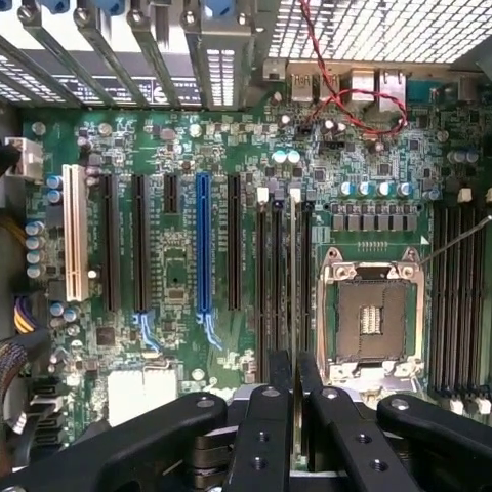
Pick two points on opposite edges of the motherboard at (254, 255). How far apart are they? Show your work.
True size: about 27.9 cm
Edges: (29, 278), (439, 237)
Size in pixels = sqrt((439 - 29)^2 + (278 - 237)^2) = 412 px
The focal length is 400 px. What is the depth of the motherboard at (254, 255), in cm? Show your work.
Depth = focal length * true size / size in pixels = 400 * 27.9 / 412 = 27.1 cm
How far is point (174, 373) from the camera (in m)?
0.276
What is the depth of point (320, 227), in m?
0.280
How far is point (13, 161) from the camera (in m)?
0.212
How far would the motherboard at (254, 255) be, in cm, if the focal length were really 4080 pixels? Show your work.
Depth = focal length * true size / size in pixels = 4080 * 27.9 / 412 = 276.3 cm
